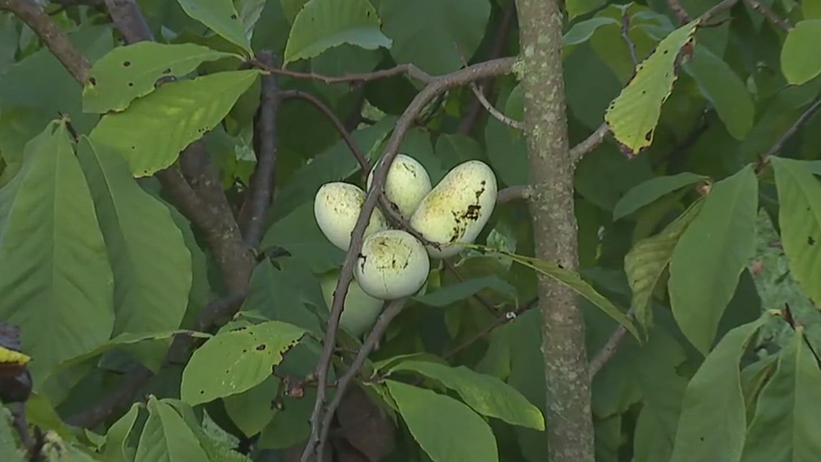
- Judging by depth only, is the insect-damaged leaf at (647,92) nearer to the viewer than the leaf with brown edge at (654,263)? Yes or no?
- Yes
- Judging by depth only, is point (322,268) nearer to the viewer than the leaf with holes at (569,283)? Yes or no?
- No
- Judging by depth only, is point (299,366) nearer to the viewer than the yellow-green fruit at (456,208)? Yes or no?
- No
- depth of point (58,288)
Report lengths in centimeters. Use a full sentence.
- Relative to the camera, point (58,288) sits at a depth of 126.4 centimeters.
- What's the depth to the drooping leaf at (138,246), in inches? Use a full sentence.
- In camera coordinates, the drooping leaf at (138,246) has a depth of 52.0 inches.
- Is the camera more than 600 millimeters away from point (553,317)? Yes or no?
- Yes
